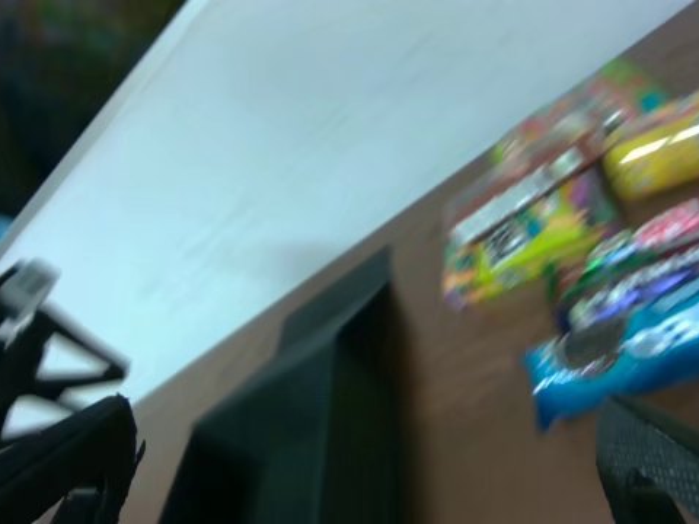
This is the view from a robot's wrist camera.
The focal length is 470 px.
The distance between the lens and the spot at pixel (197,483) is 43.1 cm.
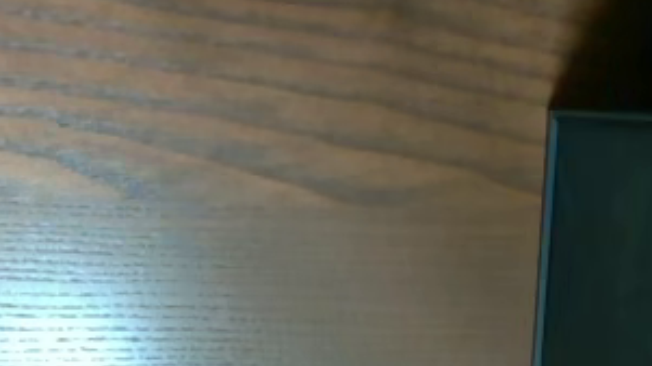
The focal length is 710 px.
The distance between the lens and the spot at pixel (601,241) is 24.3 cm.
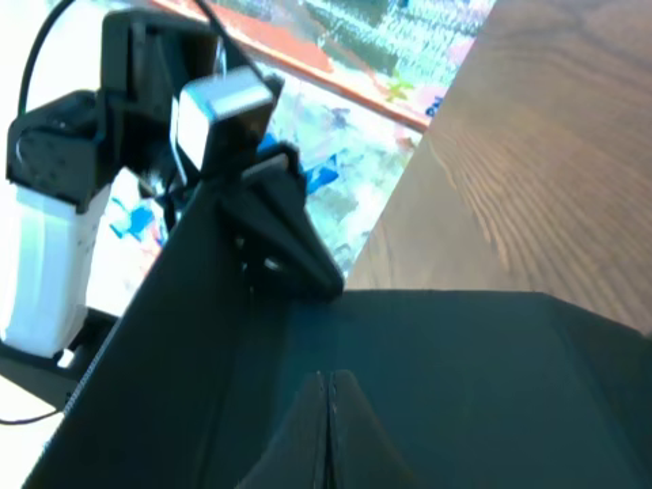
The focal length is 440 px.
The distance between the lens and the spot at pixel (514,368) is 21.6 cm.
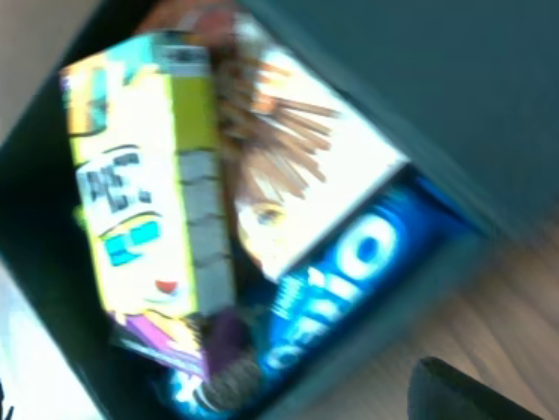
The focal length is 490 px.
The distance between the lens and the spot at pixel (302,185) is 20.6 cm.
